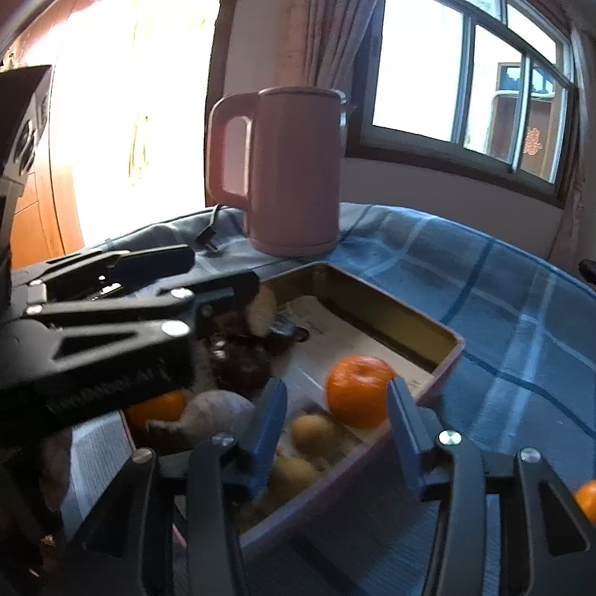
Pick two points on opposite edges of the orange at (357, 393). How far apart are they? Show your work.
Physical size ≈ 4.4 cm
Endpoints: (350, 426), (366, 355)
Size in pixels = √((366 − 350)² + (426 − 355)²) = 73 px
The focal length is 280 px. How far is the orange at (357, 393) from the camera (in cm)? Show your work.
Distance from the camera = focal length × physical size ÷ size in pixels = 280 × 4.4 ÷ 73 = 16.9 cm
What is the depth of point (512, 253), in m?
0.325
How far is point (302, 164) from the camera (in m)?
0.311
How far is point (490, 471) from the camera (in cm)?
6.4
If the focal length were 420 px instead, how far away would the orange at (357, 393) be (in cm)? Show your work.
Distance from the camera = focal length × physical size ÷ size in pixels = 420 × 4.4 ÷ 73 = 25.3 cm
